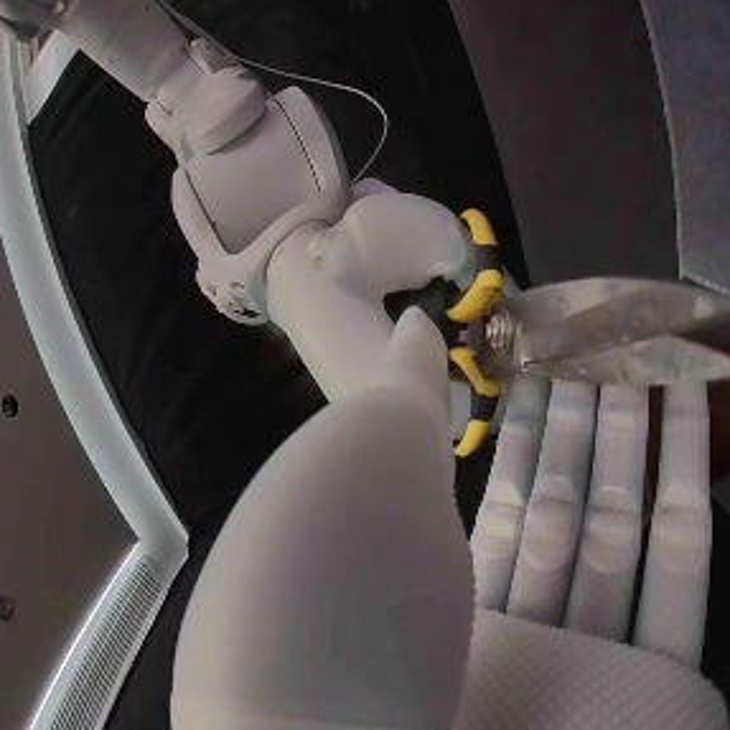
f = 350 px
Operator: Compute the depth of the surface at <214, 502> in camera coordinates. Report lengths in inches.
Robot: 62.1 in
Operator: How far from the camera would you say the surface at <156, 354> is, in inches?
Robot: 54.9 in
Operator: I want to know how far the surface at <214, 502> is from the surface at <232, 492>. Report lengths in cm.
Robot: 12.1 cm
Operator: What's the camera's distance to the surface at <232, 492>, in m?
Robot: 1.560 m
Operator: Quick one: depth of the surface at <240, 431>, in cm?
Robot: 148.4 cm
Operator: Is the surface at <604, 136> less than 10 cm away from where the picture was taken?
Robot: no
